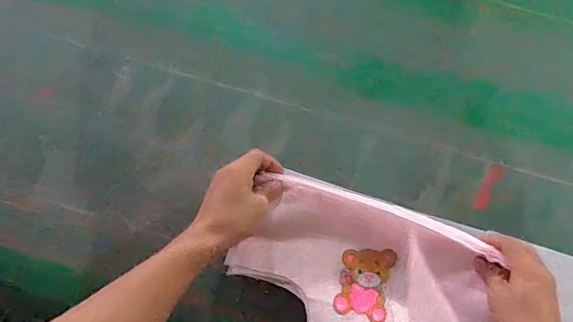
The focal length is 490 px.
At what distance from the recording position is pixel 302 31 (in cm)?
77.1

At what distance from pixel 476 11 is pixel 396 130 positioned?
0.267m

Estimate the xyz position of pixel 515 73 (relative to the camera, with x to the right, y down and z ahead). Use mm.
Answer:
(342, -130, 701)

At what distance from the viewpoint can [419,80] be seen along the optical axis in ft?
2.377

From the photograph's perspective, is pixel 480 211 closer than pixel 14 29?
Yes

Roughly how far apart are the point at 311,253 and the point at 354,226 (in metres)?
0.060

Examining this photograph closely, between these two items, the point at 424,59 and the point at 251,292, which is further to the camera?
the point at 424,59

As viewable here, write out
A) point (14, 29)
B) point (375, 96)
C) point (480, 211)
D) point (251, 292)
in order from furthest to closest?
1. point (14, 29)
2. point (375, 96)
3. point (480, 211)
4. point (251, 292)

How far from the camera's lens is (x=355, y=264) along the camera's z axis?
573 mm

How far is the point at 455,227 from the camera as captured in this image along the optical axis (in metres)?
0.555

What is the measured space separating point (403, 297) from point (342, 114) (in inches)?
10.54

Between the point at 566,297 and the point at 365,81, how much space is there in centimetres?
39.3

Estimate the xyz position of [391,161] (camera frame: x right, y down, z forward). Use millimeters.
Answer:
(143, 1, 658)

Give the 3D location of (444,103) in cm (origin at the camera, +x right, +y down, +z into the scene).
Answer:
(23.2, -8.4, 69.9)

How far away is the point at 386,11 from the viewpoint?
30.79 inches

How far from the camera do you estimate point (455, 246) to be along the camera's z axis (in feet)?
1.801

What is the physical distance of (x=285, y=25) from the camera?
0.781 m

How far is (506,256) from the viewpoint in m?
0.519

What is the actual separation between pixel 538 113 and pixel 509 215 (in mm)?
159

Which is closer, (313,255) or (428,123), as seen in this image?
(313,255)

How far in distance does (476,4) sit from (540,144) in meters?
0.269

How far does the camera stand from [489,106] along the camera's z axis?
68.5 cm

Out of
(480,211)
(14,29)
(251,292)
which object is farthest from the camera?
(14,29)
